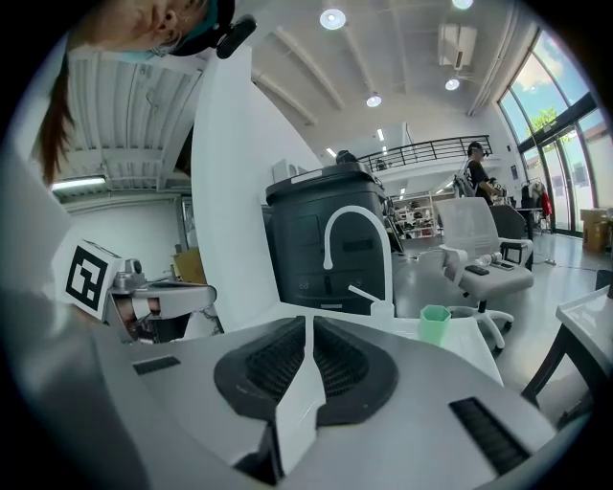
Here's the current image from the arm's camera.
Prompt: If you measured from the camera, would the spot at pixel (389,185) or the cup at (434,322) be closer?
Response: cup at (434,322)

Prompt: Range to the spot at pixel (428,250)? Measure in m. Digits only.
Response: 2.73

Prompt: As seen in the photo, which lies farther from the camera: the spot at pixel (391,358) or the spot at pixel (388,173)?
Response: spot at pixel (388,173)

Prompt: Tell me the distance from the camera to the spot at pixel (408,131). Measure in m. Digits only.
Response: 3.73

